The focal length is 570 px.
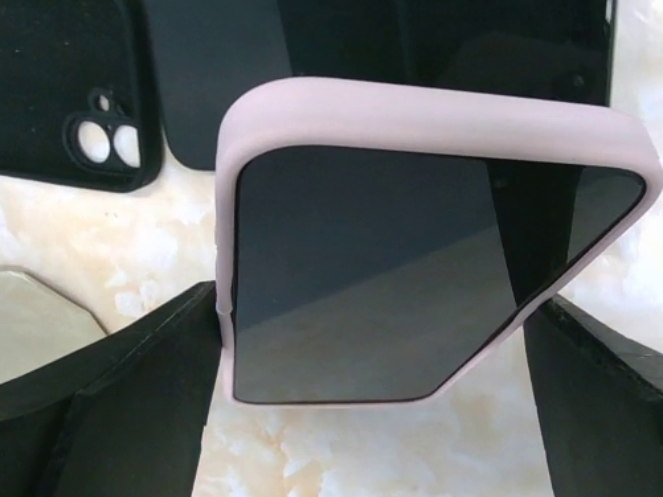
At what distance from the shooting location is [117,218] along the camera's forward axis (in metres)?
0.244

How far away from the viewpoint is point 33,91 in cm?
22.8

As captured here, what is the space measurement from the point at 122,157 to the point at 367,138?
175 mm

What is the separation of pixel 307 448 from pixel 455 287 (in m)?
0.164

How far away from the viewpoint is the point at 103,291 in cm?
26.5

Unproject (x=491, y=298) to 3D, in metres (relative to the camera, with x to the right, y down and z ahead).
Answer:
(0.034, 0.011, 0.121)

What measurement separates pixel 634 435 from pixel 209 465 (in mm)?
240

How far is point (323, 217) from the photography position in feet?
0.304

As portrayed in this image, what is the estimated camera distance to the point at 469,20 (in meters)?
0.153

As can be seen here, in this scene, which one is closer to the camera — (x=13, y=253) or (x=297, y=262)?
(x=297, y=262)

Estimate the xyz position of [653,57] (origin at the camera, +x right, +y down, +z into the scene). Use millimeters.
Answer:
(87, -52, 146)

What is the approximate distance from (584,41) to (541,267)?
0.234ft

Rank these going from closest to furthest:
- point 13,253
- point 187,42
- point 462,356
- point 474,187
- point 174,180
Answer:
1. point 474,187
2. point 462,356
3. point 187,42
4. point 174,180
5. point 13,253

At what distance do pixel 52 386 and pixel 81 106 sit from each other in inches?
6.52

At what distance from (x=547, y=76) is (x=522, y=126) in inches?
3.23

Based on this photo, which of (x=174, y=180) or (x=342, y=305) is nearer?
(x=342, y=305)

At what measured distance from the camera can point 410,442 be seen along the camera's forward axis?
0.231m

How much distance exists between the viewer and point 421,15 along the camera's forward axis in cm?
15.7

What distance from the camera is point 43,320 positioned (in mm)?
257

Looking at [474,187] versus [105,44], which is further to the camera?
[105,44]

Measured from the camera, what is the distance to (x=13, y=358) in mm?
237

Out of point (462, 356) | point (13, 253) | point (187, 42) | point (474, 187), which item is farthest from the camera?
point (13, 253)

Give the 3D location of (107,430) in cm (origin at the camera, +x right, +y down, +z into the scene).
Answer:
(-3.3, 2.7, 8.8)
